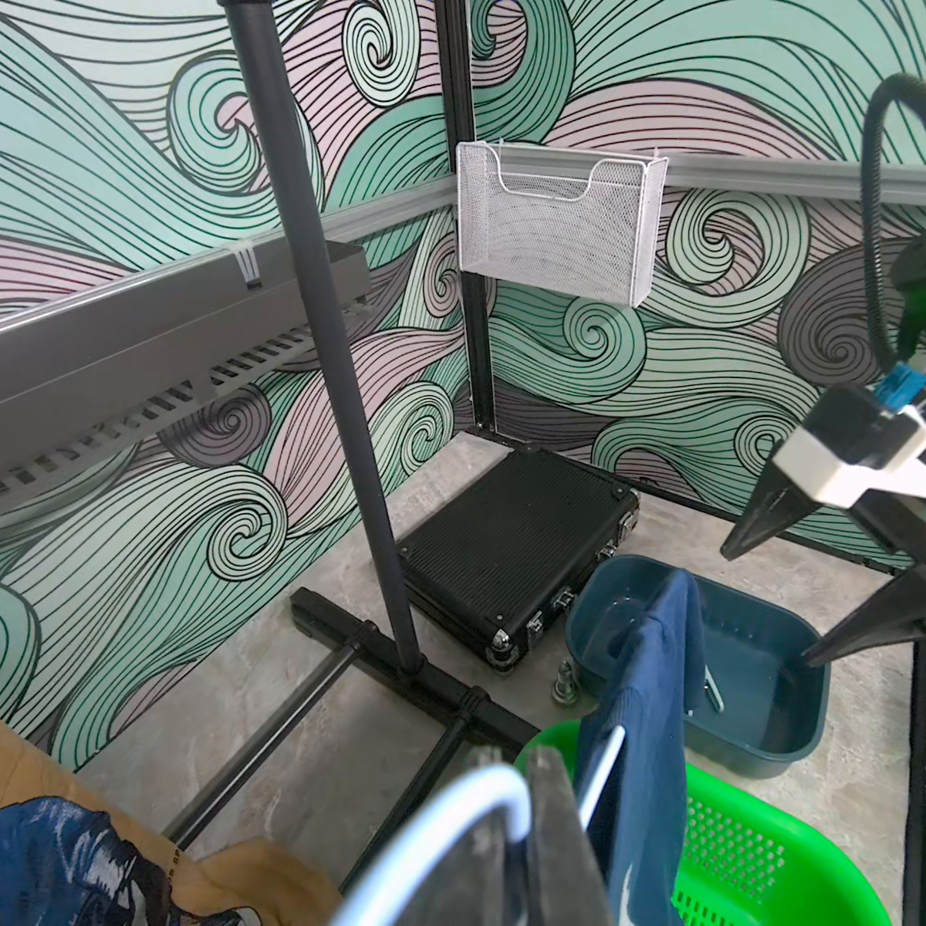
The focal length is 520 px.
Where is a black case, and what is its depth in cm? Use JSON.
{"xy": [502, 557], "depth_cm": 63.0}
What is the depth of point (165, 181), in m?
0.47
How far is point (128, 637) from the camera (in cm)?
57.0
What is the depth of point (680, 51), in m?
0.57
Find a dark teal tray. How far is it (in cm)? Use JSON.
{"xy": [755, 641], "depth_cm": 57.8}
